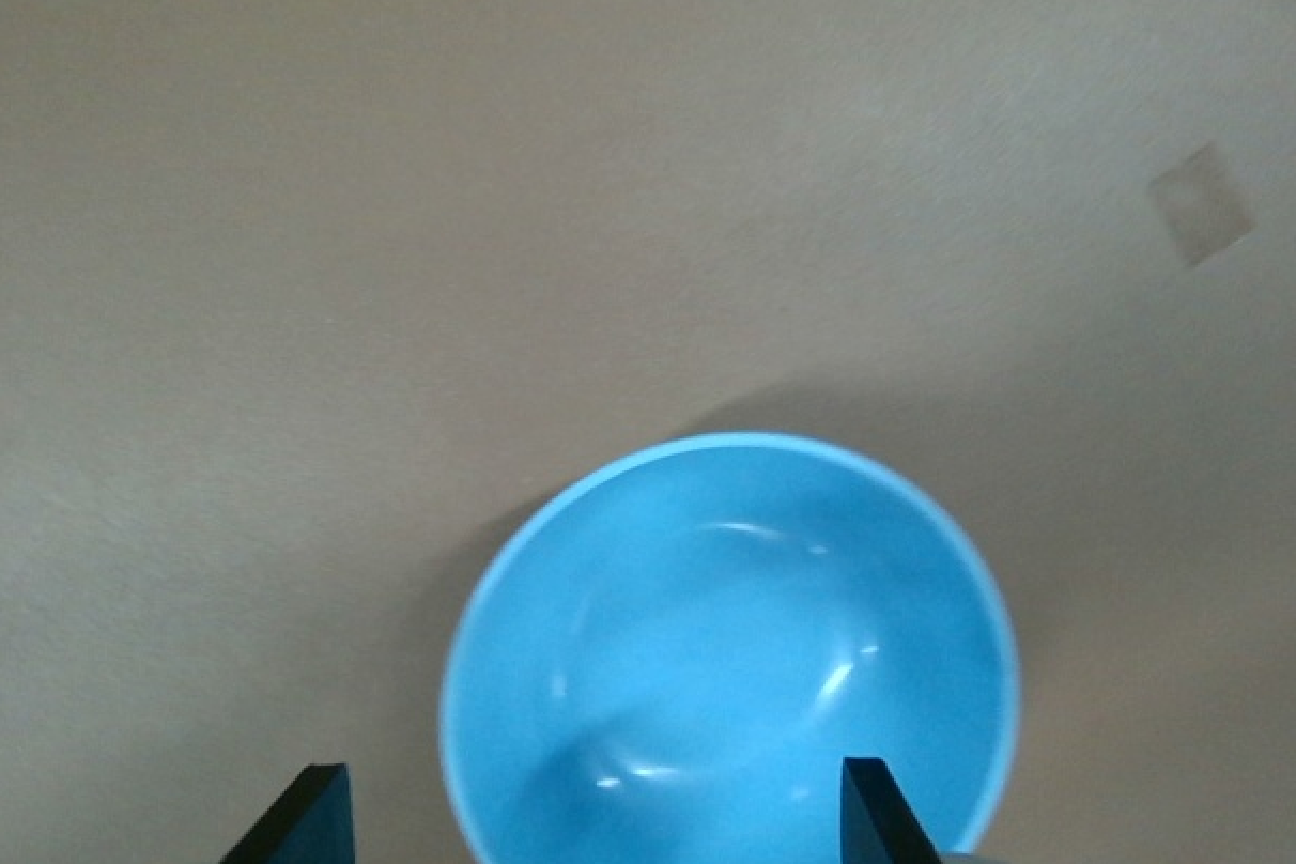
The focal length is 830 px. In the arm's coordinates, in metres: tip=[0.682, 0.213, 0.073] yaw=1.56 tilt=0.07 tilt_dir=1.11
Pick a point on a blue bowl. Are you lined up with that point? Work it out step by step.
Blue bowl: pixel (732, 702)
Where the gripper would land: (599, 671)
Offset right in the picture: about 0.036 m
Offset up in the picture: about -0.014 m
Picture right, in the arm's axes = (cos(yaw), sin(yaw)) = (cos(1.56), sin(1.56)) = (0.011, 1.000)
Picture up, in the arm's axes = (-sin(yaw), cos(yaw)) = (-1.000, 0.011)
Move = offset right * picture right + offset up * picture up = 0.036 * (0.011, 1.000) + (-0.014) * (-1.000, 0.011) = (0.014, 0.036) m
Goal = tip + move = (0.682, 0.213) + (0.014, 0.036) = (0.696, 0.249) m
Distance to move = sqrt(0.014^2 + 0.036^2) = 0.039 m
Lined up (within 0.02 m)? 0.039 >= 0.02, so no
